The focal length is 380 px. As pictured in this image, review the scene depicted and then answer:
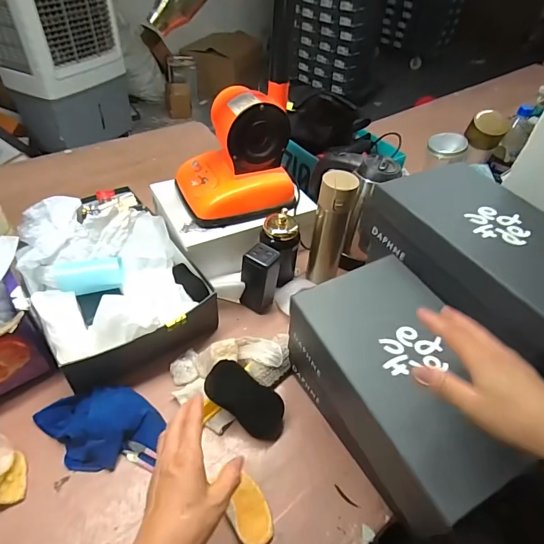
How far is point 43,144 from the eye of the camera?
218.1 centimetres

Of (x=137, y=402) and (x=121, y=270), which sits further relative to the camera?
(x=121, y=270)

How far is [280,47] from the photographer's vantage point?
0.631 metres

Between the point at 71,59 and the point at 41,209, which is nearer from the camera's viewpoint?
the point at 41,209

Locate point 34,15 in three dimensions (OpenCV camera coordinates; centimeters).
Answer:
(-109.6, -118.2, 175.0)

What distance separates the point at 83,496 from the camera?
1.640 feet

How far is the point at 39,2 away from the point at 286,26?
1.814m

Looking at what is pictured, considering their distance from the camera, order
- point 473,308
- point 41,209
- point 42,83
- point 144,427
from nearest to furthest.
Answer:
point 473,308
point 144,427
point 41,209
point 42,83

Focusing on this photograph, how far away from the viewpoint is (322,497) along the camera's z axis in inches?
20.42

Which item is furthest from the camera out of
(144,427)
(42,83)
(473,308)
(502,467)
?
(42,83)

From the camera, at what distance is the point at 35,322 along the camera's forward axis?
0.546 m

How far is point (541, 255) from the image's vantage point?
46.0 centimetres

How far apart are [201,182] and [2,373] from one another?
0.450 metres

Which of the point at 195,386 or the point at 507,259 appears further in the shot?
the point at 195,386

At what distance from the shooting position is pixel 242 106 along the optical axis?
65.3 cm

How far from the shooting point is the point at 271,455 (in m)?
0.551

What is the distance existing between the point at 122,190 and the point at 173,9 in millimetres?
457

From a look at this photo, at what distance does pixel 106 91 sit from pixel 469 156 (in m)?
2.135

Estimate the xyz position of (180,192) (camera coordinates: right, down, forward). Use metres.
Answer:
(-0.190, -0.164, 0.785)

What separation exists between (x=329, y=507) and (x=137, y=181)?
2.818ft

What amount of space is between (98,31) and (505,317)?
8.088 feet

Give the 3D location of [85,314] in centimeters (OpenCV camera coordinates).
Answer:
(-31.5, 7.2, 64.0)

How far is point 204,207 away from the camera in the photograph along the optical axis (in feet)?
2.360
